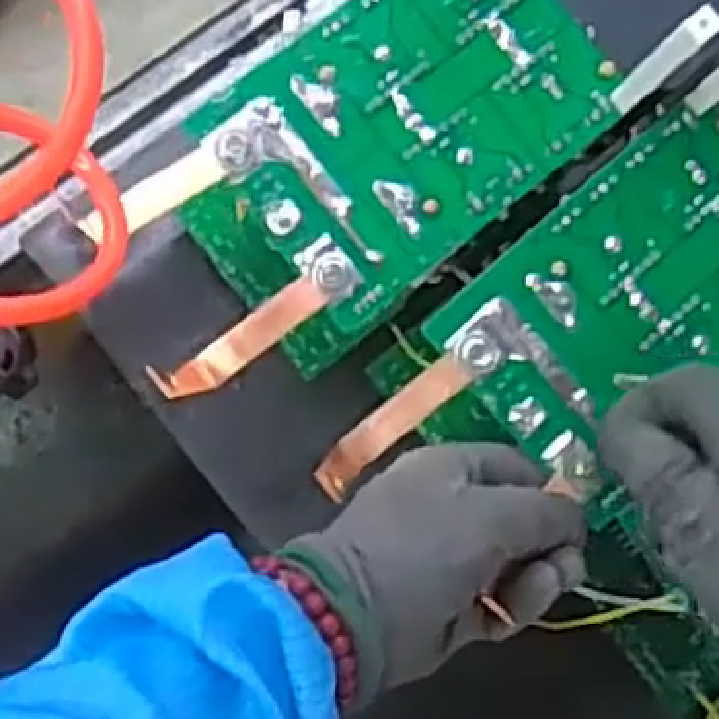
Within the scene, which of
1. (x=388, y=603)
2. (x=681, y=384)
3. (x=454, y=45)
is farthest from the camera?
(x=454, y=45)

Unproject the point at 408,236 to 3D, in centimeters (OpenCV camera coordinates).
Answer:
(2.0, -5.1, 50.0)

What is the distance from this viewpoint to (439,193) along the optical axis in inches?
19.85

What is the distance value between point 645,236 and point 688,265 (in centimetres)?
2.3

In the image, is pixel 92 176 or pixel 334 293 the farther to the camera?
pixel 334 293

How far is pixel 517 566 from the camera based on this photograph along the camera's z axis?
46.7 cm

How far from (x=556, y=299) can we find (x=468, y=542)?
0.402ft

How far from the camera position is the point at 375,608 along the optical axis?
1.368 feet

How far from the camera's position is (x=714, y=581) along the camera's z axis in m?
0.417

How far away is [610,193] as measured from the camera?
514 millimetres

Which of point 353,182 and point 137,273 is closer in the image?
point 353,182

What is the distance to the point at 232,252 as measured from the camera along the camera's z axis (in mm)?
584

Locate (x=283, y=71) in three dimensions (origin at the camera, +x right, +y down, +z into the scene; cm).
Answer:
(-3.2, -12.1, 50.1)

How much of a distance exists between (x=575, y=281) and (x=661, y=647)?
0.649 ft

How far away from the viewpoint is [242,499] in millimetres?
617

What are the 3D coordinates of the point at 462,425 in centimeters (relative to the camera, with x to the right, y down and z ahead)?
(5.0, 3.2, 58.4)

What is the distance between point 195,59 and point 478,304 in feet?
0.787

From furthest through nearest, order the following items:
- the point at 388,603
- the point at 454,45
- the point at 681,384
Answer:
the point at 454,45 > the point at 681,384 > the point at 388,603

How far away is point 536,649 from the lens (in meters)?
0.625

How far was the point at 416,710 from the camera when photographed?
623mm

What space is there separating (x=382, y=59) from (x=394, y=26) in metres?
0.016

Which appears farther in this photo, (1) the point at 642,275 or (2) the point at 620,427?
(1) the point at 642,275

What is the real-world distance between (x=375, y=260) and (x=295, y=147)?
2.28 inches
